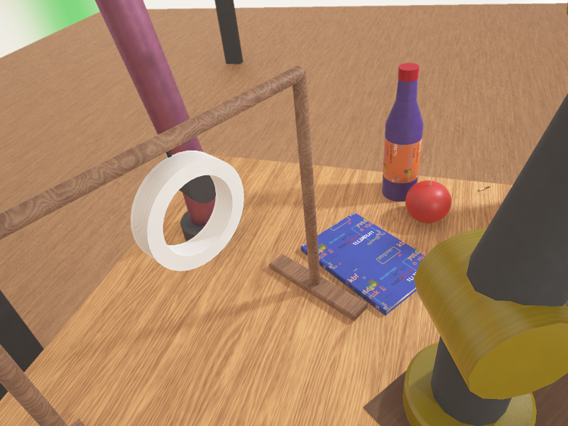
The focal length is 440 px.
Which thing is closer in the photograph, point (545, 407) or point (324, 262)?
point (545, 407)

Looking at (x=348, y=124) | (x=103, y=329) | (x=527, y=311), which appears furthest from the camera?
(x=348, y=124)

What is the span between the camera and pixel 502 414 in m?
0.441

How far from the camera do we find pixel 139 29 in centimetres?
51.8

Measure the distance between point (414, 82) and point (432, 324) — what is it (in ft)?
1.153

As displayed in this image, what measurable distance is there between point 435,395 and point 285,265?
28.4cm

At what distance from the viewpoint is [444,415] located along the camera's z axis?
1.469 ft

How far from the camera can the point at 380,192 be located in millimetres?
807

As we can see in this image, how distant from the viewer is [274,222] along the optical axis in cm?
77.0

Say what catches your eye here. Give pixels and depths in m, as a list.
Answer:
- bottle [402, 137]: 0.702 m
- book [369, 261]: 0.661 m

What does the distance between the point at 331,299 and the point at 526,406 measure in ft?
0.830

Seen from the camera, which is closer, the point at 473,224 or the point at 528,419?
the point at 528,419

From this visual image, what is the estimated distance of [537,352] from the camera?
1.097ft

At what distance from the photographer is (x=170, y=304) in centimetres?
64.7

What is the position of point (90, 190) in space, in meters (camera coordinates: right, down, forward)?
(-0.140, -0.016, 0.321)

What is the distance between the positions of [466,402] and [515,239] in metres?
0.189

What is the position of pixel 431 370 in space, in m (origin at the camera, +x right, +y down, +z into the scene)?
(0.162, 0.174, 0.487)

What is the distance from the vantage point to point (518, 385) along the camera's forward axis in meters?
0.362
